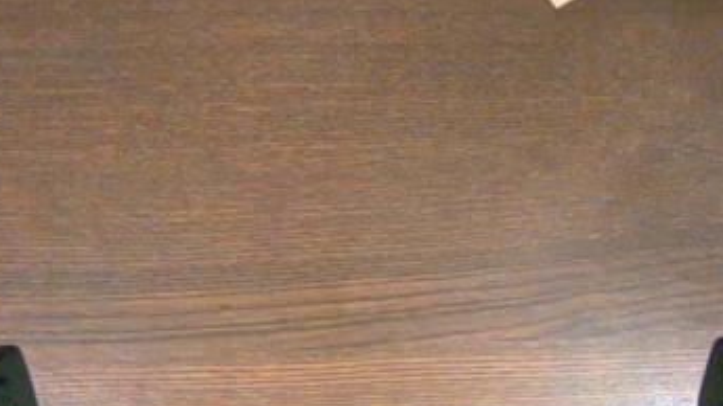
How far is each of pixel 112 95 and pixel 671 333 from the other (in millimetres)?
295

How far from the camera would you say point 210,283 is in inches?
12.91

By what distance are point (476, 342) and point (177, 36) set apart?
0.206 meters

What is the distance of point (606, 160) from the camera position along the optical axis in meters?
0.333

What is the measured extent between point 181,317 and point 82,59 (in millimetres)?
131

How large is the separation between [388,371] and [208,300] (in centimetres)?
9.2

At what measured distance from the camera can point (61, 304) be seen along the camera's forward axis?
1.067 ft

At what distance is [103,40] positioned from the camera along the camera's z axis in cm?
31.9

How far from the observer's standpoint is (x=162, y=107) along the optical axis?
322 millimetres

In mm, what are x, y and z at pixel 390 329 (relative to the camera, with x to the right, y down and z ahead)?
(14, 60, 333)

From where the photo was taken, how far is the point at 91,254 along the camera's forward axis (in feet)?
1.065

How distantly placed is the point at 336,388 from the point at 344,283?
0.050 meters

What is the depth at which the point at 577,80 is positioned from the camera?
0.330 meters

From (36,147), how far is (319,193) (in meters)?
0.135

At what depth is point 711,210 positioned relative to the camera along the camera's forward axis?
13.25 inches

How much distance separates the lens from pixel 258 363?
331 millimetres

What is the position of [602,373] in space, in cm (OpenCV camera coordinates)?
(11.8, 8.3, 33.9)

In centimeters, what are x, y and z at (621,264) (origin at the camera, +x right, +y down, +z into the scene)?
(12.8, 3.0, 33.6)
